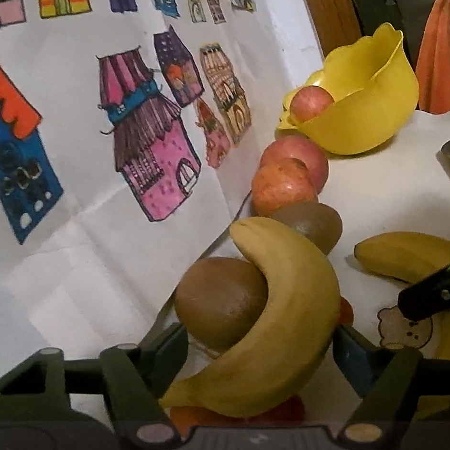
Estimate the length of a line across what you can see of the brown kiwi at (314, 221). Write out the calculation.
True size ≈ 4.5 cm
Edges: (289, 205), (340, 238)
Size in pixels = sqrt((340 - 289)^2 + (238 - 205)^2) = 61 px
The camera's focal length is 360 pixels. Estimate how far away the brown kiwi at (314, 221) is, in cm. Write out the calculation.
Depth = focal length * true size / size in pixels = 360 * 4.5 / 61 = 26.6 cm
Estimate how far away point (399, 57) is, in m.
0.347
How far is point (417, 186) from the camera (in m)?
0.330
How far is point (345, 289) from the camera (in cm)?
23.0
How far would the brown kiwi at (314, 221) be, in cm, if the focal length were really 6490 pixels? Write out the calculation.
Depth = focal length * true size / size in pixels = 6490 * 4.5 / 61 = 478.8 cm
